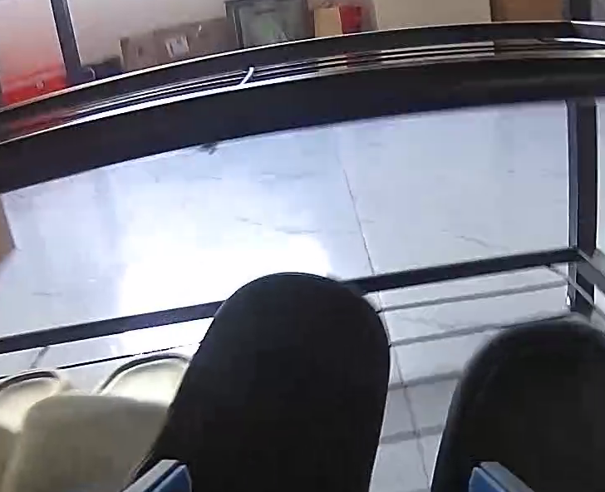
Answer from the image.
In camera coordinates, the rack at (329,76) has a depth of 17 cm.
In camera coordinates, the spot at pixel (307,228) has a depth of 83 cm.
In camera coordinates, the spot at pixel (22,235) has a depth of 108 cm.
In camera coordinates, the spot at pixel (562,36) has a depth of 41 cm.
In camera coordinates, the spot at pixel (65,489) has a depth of 26 cm.
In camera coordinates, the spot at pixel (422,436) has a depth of 39 cm.
